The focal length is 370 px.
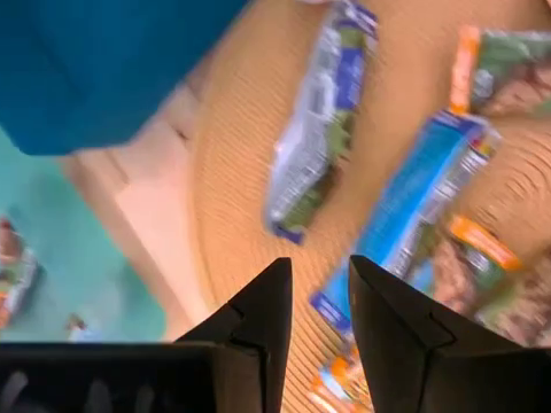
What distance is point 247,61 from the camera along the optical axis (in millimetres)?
234

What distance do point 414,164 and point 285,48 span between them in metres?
0.104

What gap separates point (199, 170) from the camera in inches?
9.86

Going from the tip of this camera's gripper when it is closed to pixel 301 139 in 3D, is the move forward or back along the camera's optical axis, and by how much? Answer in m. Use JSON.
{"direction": "forward", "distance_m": 0.100}

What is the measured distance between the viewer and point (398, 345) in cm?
6.8

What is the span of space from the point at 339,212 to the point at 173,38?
135 mm

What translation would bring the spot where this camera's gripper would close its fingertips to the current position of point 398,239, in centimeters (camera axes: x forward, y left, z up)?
(8.8, -5.2, 0.3)

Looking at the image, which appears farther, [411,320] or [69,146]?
[69,146]

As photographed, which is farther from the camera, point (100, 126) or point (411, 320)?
point (100, 126)

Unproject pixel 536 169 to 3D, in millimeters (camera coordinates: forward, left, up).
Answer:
(199, -145, 21)

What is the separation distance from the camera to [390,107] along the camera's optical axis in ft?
0.686

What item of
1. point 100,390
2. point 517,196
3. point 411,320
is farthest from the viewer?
point 517,196

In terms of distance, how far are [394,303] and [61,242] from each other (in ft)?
0.952

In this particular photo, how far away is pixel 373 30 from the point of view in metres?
0.204

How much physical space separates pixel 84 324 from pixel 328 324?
0.192 meters

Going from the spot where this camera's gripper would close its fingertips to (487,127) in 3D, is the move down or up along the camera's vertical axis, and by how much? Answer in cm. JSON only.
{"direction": "up", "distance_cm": 6.2}

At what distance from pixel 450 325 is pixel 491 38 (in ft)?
0.611

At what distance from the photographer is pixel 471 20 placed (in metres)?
0.197

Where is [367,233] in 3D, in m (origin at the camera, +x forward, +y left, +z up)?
(0.208, -0.052, -0.015)

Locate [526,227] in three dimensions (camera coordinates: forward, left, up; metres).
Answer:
(0.202, -0.141, -0.012)

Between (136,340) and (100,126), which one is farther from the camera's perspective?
(136,340)

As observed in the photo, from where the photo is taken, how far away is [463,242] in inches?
7.44

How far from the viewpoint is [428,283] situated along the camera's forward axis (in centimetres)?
19.5

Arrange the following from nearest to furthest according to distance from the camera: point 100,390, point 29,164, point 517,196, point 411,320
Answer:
point 100,390
point 411,320
point 517,196
point 29,164

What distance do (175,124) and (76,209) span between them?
0.348ft

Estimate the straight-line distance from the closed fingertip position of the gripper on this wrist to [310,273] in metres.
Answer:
0.126

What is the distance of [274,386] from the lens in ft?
0.232
